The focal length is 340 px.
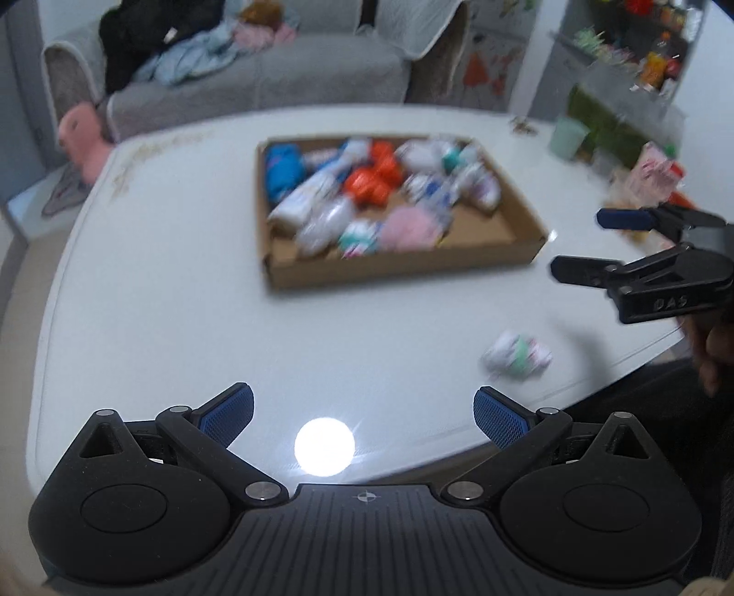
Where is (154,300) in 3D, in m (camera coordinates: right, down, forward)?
(-0.219, 0.009, 0.296)

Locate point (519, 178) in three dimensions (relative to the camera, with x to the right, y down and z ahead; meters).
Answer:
(0.261, -0.193, 0.505)

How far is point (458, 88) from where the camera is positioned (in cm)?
142.7

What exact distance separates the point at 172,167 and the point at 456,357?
1.560ft

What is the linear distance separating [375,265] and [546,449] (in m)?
0.27

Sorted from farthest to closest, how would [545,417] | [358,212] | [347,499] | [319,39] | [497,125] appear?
[319,39], [497,125], [358,212], [545,417], [347,499]

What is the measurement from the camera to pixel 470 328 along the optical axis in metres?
0.32

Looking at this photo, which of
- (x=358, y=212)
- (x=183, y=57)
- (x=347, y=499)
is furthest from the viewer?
(x=183, y=57)

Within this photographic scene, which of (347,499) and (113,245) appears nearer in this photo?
(347,499)

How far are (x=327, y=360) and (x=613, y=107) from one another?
2.450 feet

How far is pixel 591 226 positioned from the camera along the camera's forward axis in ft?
1.51

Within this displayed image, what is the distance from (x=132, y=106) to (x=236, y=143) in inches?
30.49

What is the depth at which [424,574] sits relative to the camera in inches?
1.40

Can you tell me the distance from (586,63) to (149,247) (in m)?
1.64

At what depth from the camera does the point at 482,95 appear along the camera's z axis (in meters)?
1.50

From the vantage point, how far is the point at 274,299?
315 millimetres

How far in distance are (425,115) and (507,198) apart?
1.012 ft

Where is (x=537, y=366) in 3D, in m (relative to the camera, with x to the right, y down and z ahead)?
(0.160, 0.070, 0.278)

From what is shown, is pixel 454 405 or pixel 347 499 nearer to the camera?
pixel 347 499

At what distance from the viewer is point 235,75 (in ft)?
2.97

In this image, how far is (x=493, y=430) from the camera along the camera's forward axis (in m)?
0.10

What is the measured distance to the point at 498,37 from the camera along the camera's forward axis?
121.3 centimetres

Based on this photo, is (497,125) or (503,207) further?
(497,125)
